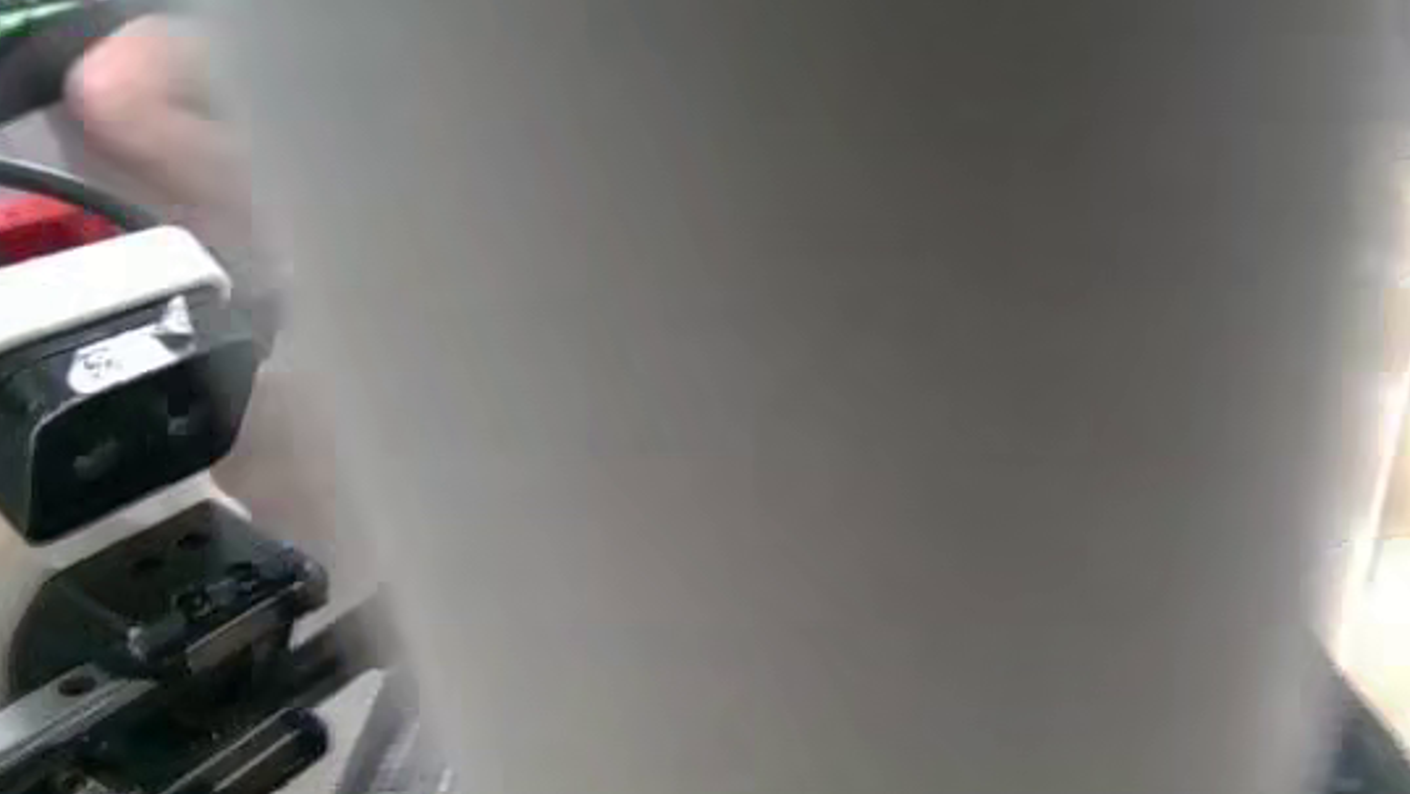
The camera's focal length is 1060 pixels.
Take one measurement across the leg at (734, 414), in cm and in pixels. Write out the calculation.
Actual span ≈ 5.1 cm
Opposite edges: (336, 414), (1345, 414)
Span in pixels = 1345 - 336 = 1009 px
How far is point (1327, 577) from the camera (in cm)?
5.8
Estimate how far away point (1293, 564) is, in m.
0.054
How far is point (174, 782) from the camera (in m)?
0.195
